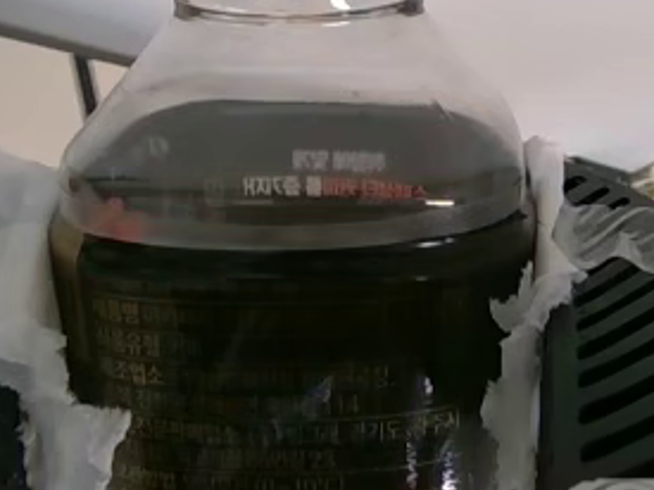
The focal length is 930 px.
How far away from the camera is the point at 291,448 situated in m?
0.098

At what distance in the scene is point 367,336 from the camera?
0.094 m

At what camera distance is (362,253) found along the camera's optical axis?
93 millimetres

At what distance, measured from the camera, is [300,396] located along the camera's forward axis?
0.096 m

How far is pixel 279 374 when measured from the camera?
95 millimetres

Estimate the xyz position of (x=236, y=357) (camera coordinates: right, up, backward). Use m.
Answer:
(-0.009, -0.011, -0.095)

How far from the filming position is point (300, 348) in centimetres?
9.4

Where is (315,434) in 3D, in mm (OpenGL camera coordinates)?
(-1, -19, -97)

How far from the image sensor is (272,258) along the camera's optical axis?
0.304ft

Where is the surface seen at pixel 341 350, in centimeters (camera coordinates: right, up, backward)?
(0.2, -1.0, -9.4)

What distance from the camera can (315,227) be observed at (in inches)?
3.67

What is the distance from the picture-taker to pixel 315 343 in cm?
9.4

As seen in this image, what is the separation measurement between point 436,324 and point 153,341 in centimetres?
2.9
